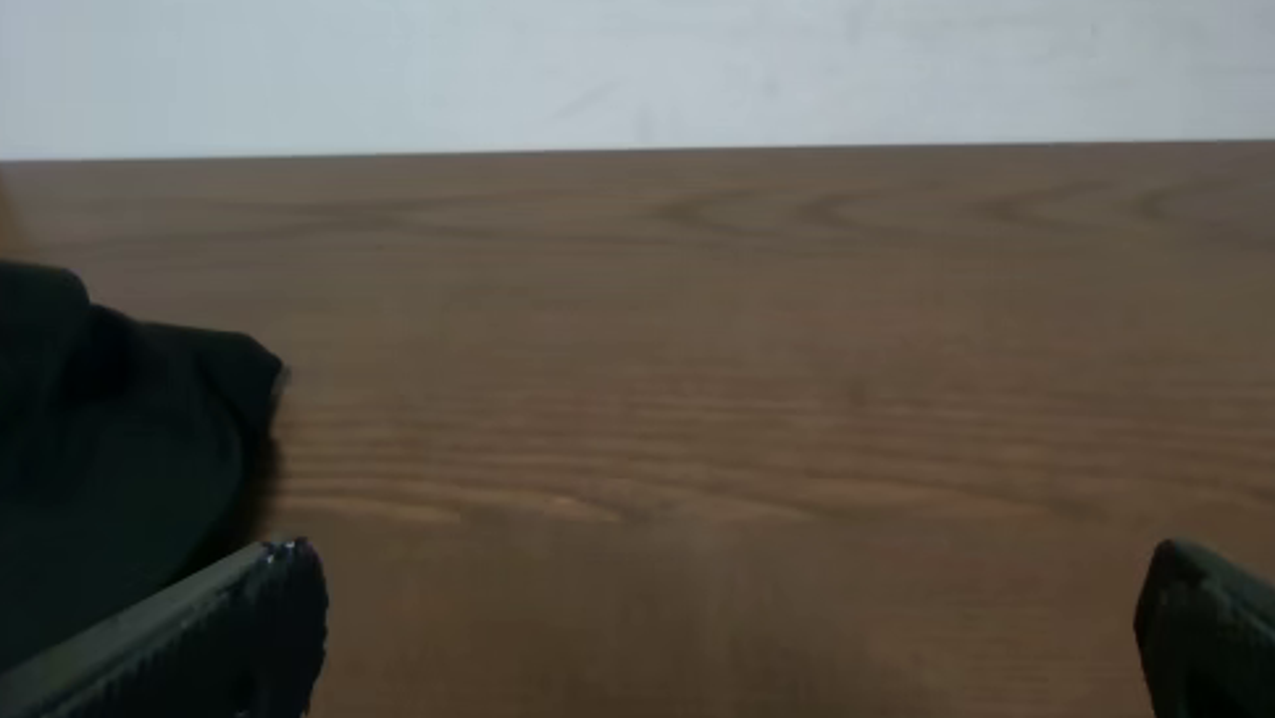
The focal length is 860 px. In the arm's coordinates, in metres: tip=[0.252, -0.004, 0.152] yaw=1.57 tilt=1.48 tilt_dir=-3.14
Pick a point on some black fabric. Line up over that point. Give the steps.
Black fabric: at (67, 419)
Spot straight below the gripper: below the picture
Offset right in the picture ≈ -0.243 m
Offset up in the picture ≈ 0.173 m
Picture right, in the arm's axes = (cos(yaw), sin(yaw)) = (cos(1.57), sin(1.57)) = (0.001, 1.000)
Picture up, in the arm's axes = (-sin(yaw), cos(yaw)) = (-1.000, 0.001)
Move = offset right × picture right + offset up × picture up = -0.243 × (0.001, 1.000) + 0.173 × (-1.000, 0.001) = (-0.173, -0.243) m
Goal = tip + move = (0.252, -0.004) + (-0.173, -0.243) = (0.079, -0.247) m
Distance to move = √((-0.173)² + (-0.243)²) = 0.298 m
Lined up already (within 0.02 m)? 0.298 ≥ 0.02, so no
